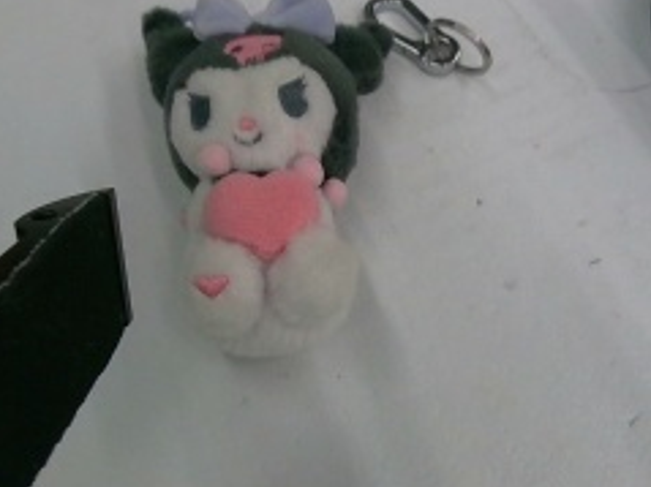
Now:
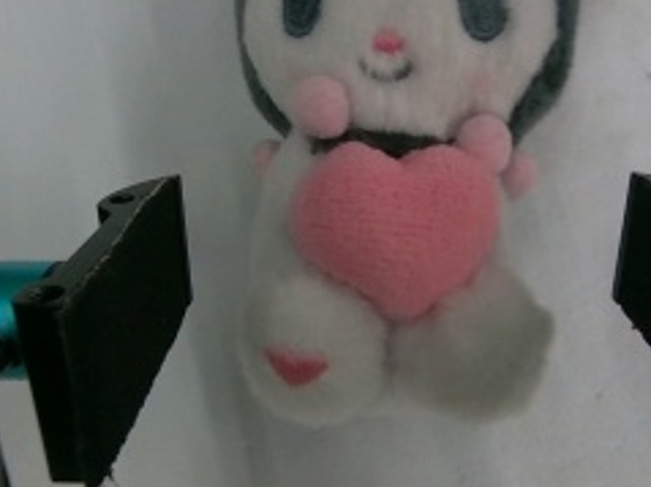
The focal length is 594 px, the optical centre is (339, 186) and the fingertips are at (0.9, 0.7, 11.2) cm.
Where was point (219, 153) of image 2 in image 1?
[158, 232]
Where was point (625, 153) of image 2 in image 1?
[423, 196]
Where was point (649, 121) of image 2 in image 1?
[434, 175]
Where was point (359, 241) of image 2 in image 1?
[238, 212]
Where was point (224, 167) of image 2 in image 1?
[162, 240]
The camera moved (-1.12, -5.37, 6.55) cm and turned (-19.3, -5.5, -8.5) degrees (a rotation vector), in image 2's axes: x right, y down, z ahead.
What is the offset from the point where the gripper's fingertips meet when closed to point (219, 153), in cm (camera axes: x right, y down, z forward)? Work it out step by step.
Same point in image 1: (158, 232)
Lens distortion: small
Without the rotation = (158, 232) rotated by (19.3, 5.5, 8.5) degrees = (224, 6)
Shift in y = 6 − 153 = -147 px
Pixels from centre = 6 − 186 = -180 px
Depth = (focal length × move down − pixels from centre × move ahead) / shift = (594 × (-5.37) − (-180) × 6.55) / (-147) = (-3189.78 − (-1179)) / (-147) = -2010.78 / (-147) = 13.7 cm
Right of the camera = (x − centre x) × depth / focal length = (219 − 339) × 13.7 / 594 = -2.8 cm
Down from the camera = (y − centre y) × depth / focal length = (153 − 186) × 13.7 / 594 = -0.8 cm
From the fingertips = (right, down, depth) − fingertips = (-2.8, -0.8, 13.7) − (0.9, 0.7, 11.2) = (-3.7, -1.5, 2.5) cm
Is that point where the fingertips would close? no
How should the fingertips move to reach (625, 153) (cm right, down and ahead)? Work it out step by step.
Same point in image 1: (423, 196)
Lens distortion: small
Without the rotation = (423, 196) rotated by (19.3, 5.5, 8.5) degrees = (501, 6)
Shift in y = 6 − 153 = -147 px
Pixels from centre = 6 − 186 = -180 px
Depth = (focal length × move down − pixels from centre × move ahead) / shift = (594 × (-5.37) − (-180) × 6.55) / (-147) = (-3189.78 − (-1179)) / (-147) = -2010.78 / (-147) = 13.7 cm
Right of the camera = (x − centre x) × depth / focal length = (625 − 339) × 13.7 / 594 = 6.6 cm
Down from the camera = (y − centre y) × depth / focal length = (153 − 186) × 13.7 / 594 = -0.8 cm
From the fingertips = (right, down, depth) − fingertips = (6.6, -0.8, 13.7) − (0.9, 0.7, 11.2) = (5.7, -1.5, 2.5) cm
Is that point where the fingertips would close? no
